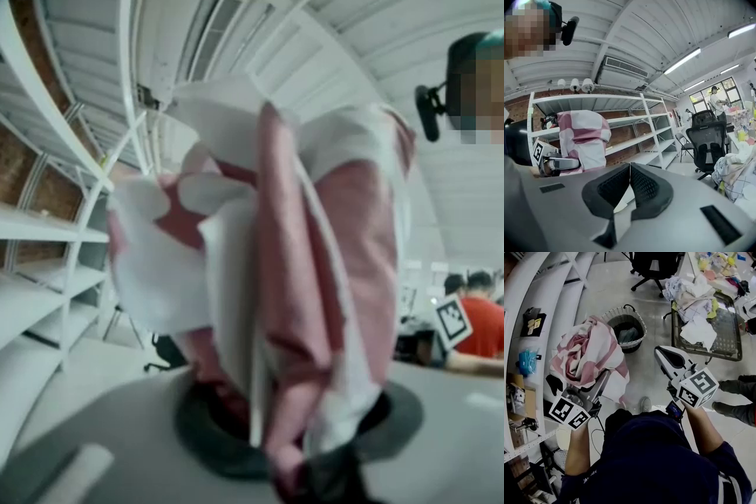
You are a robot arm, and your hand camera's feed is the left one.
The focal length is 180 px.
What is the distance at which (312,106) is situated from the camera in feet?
4.49

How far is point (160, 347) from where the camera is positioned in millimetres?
1091

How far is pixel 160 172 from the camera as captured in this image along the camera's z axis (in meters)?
3.48

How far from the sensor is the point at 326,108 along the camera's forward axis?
4.333 feet

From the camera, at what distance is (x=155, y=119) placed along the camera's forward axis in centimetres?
188.3

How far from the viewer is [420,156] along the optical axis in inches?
45.99

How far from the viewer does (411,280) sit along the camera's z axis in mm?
2728

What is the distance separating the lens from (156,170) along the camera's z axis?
345.7 cm

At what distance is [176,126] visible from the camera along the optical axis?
2.44 m
